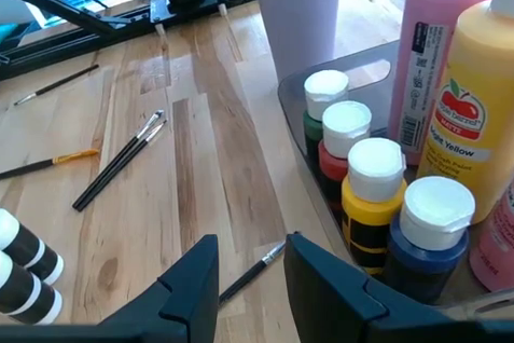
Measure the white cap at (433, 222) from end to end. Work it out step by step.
Actual size ≈ 3.3 cm
Edge pixels: (426, 249), (446, 178)
Apparent size = sqrt((446 - 426)^2 + (249 - 178)^2) = 74 px
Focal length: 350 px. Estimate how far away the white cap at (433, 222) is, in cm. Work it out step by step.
Distance from the camera = focal length * actual size / apparent size = 350 * 3.3 / 74 = 15.6 cm
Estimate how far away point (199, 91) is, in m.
0.43
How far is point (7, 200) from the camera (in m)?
0.39
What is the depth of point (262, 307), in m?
0.24
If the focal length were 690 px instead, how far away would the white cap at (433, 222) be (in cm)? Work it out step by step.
Distance from the camera = focal length * actual size / apparent size = 690 * 3.3 / 74 = 30.8 cm
